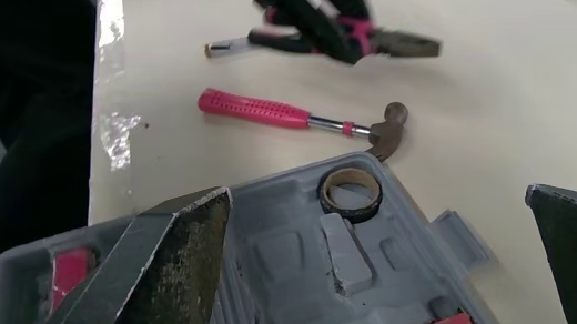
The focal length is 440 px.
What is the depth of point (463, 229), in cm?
27.4
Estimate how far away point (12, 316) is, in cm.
23.5
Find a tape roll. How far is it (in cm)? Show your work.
Position in the image: (341, 176)
Edge pixels: (321, 181), (379, 206)
Apparent size = √((379 − 321)² + (206 − 181)²) = 63 px
Physical size ≈ 4.3 cm
Distance from the camera = focal length × physical size / apparent size = 440 × 4.3 / 63 = 30.0 cm
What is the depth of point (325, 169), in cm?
30.7
